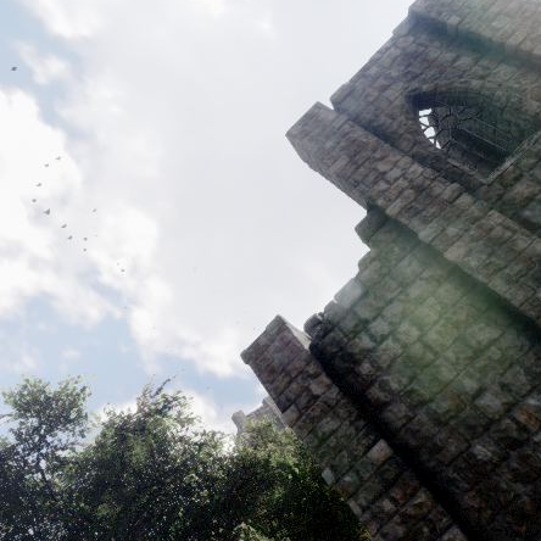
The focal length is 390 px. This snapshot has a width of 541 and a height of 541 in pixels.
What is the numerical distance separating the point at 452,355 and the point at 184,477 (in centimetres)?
682

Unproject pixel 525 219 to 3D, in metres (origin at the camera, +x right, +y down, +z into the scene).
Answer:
(5.09, -1.00, 7.70)

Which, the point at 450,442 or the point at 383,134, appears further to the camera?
the point at 383,134

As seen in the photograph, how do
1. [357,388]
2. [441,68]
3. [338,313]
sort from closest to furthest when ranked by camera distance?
[357,388]
[338,313]
[441,68]

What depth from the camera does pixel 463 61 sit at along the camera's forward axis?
9.58 m

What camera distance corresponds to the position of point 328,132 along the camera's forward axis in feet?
33.9

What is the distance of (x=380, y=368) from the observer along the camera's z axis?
26.3 feet

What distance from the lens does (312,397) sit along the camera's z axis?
26.8 ft

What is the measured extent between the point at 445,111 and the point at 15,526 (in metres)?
17.6

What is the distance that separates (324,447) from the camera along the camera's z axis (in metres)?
7.75

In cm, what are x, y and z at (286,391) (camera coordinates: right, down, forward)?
(38, 263, 847)

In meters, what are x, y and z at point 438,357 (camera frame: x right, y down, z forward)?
(3.29, 1.71, 7.61)

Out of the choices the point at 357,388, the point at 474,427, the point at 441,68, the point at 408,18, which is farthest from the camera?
the point at 408,18

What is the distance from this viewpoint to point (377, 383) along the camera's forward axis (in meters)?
7.96

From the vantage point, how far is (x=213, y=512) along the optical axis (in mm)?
10172

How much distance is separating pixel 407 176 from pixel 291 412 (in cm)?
582

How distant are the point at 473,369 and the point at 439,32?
8.68m

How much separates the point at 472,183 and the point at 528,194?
1.08 m

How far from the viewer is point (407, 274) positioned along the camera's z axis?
8398 mm

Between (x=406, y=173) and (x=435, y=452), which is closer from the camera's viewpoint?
(x=435, y=452)

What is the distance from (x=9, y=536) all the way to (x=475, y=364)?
11192 mm

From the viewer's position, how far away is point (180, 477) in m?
9.32
